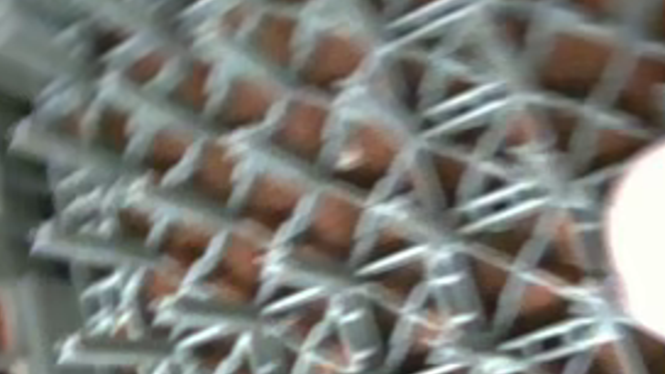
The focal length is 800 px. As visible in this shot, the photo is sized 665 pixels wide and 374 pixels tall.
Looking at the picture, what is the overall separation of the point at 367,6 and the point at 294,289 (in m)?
0.147

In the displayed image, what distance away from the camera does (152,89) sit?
448 millimetres

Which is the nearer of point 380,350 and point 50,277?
point 380,350

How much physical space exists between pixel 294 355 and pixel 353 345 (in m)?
0.032

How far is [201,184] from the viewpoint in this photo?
43.0 cm

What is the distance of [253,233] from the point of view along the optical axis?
15.87 inches

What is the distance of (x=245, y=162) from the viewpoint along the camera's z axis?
418mm

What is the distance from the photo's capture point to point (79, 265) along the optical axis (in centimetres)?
44.1

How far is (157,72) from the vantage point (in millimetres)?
452

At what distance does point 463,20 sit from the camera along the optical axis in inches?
15.05

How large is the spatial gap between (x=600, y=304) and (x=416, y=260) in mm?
85

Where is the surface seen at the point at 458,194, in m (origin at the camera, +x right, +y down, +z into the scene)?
(0.059, 0.004, 0.370)

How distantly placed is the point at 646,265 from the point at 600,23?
148mm

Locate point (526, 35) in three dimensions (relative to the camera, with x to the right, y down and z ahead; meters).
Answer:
(0.090, -0.069, 0.372)

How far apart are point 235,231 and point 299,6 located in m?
0.122

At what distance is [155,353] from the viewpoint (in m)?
0.407

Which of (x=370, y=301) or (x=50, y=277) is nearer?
(x=370, y=301)

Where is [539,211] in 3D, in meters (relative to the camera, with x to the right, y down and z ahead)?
(0.092, 0.011, 0.351)

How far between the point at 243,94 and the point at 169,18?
6.6 centimetres

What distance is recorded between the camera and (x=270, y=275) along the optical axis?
39.5 cm
